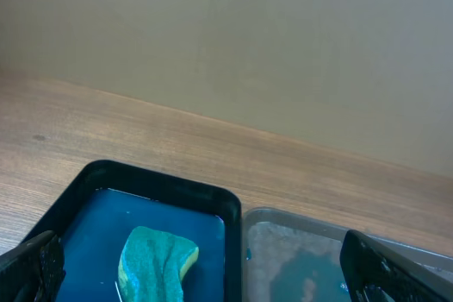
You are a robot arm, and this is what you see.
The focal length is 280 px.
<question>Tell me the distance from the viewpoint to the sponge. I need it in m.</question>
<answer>It's 0.253 metres away.</answer>
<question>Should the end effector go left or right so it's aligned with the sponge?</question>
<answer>The sponge? left.</answer>
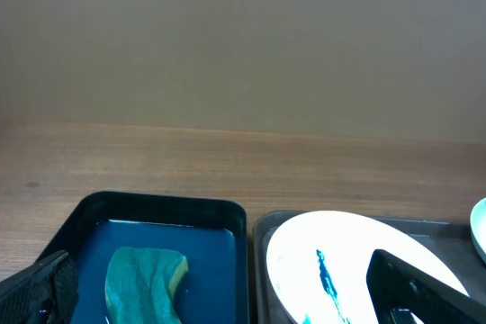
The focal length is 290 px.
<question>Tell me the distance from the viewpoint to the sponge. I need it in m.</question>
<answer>It's 0.260 metres away.</answer>
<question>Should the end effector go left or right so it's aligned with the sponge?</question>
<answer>The sponge? left.</answer>
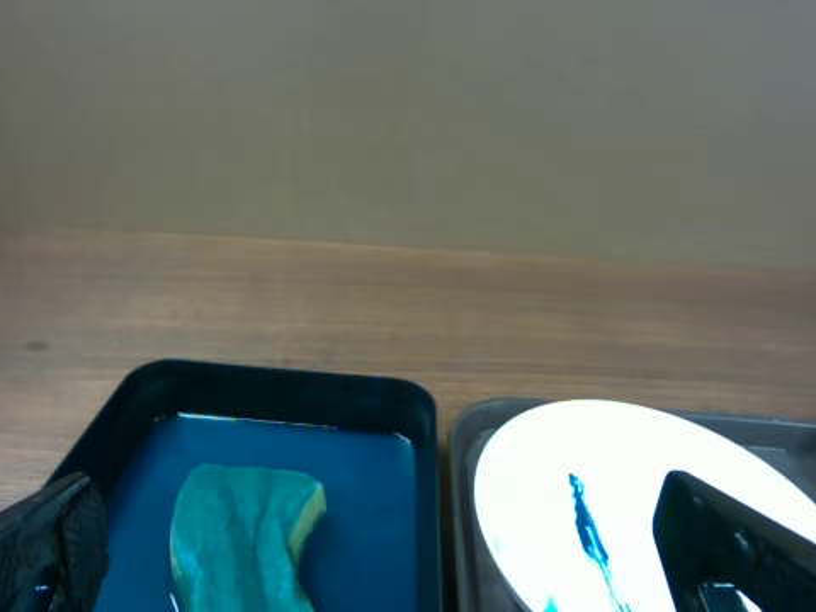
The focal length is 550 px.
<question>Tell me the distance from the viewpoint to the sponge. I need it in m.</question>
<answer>It's 0.261 metres away.</answer>
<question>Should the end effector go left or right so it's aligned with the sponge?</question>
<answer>The sponge? left.</answer>
